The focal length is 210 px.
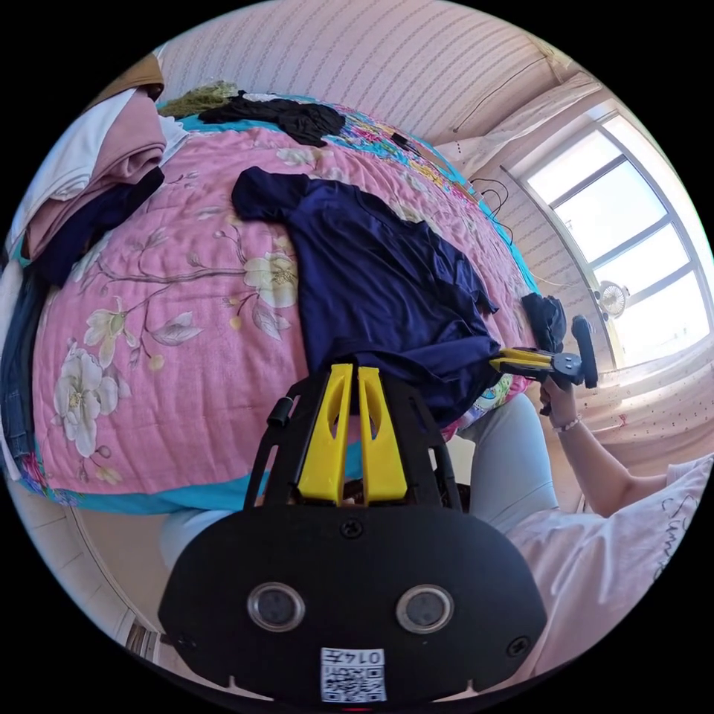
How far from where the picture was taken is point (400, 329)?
26.8cm

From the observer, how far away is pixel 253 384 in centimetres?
17.7

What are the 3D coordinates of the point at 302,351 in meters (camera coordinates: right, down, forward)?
(-0.057, -0.012, 0.207)

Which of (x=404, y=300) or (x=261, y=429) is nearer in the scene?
(x=261, y=429)

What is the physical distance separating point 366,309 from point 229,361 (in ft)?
0.543

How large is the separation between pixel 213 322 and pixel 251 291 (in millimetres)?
51

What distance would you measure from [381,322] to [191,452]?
0.249 metres

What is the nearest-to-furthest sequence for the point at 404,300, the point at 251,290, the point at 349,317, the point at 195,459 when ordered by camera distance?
the point at 195,459 → the point at 251,290 → the point at 349,317 → the point at 404,300

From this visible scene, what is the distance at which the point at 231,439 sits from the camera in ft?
0.519

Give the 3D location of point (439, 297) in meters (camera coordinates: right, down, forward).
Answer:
(0.134, -0.109, 0.318)

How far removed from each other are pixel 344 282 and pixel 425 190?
522 millimetres

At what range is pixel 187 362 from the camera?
150mm

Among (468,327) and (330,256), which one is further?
(468,327)

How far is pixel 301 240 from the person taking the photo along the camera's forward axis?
0.231 meters

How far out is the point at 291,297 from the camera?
213 millimetres

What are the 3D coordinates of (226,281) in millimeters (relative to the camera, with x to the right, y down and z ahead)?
(-137, -85, 182)

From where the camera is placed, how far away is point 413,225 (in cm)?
37.1

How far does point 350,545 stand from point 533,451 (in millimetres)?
446

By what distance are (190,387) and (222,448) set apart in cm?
6.0

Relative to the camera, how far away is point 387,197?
0.378 m

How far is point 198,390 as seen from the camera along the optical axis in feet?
0.494

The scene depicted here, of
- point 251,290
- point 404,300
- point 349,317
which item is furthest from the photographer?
point 404,300
